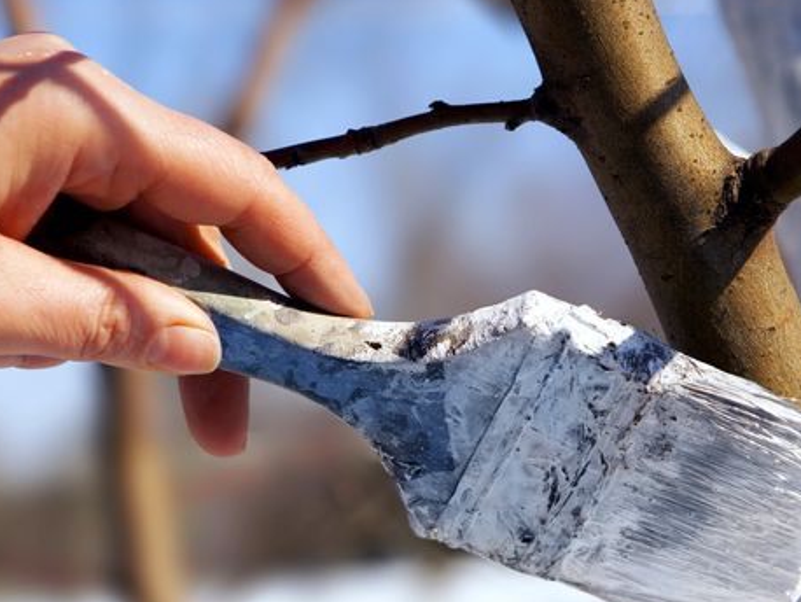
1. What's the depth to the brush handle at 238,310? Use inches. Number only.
18.0
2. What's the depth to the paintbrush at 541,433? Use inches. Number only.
17.1
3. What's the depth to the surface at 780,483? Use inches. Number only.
17.1
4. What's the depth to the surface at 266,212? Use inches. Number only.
18.9
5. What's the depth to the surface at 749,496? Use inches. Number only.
17.2
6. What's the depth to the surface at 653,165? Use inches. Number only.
17.6
